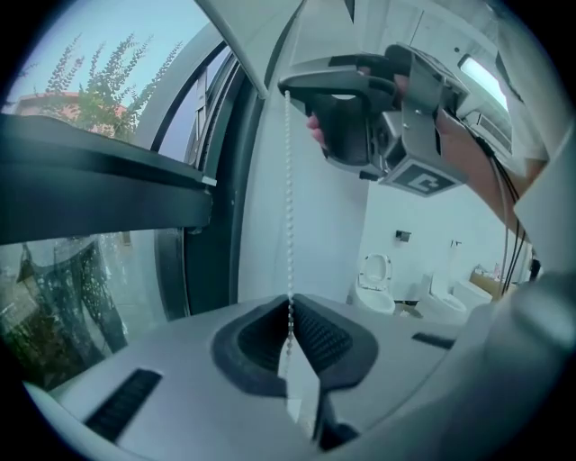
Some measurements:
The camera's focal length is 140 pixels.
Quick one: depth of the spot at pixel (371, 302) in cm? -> I'd say 114.0 cm.
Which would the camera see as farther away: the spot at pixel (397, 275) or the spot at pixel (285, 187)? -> The spot at pixel (397, 275) is deeper.
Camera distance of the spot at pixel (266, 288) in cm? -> Looks like 26.7 cm.
